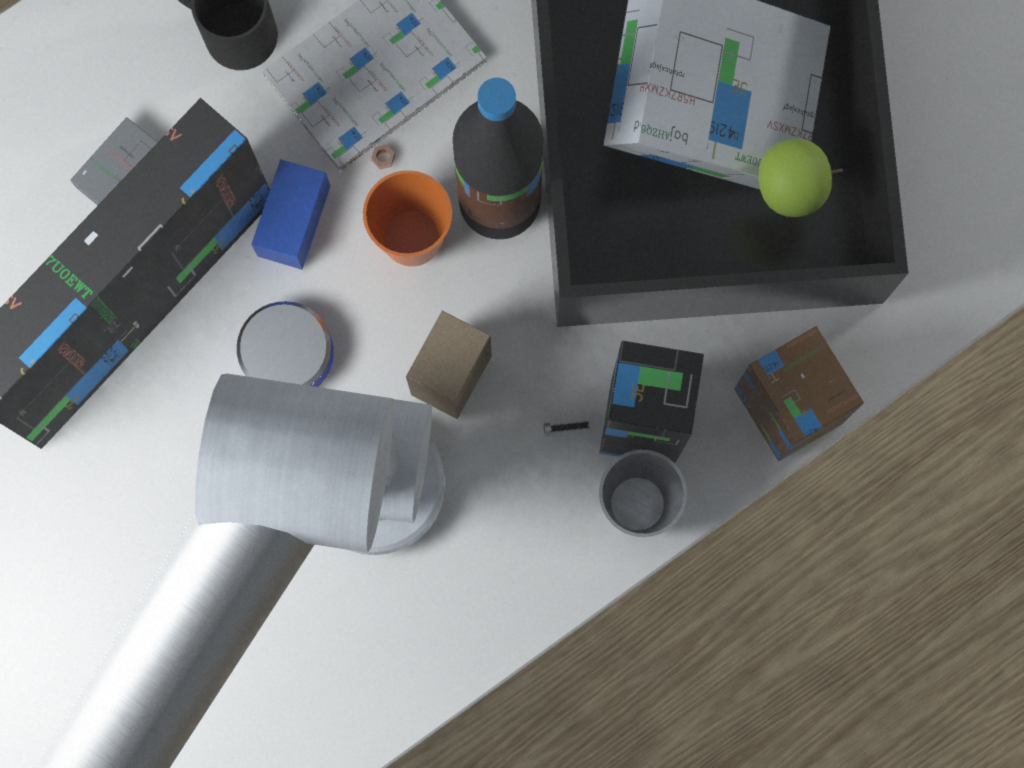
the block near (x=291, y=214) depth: 1.80 m.
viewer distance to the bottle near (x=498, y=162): 1.64 m.
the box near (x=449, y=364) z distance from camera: 1.73 m.
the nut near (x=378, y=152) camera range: 1.86 m.
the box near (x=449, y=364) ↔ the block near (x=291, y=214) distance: 0.21 m.
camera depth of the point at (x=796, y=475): 2.67 m.
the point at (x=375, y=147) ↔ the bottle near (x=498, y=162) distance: 0.24 m.
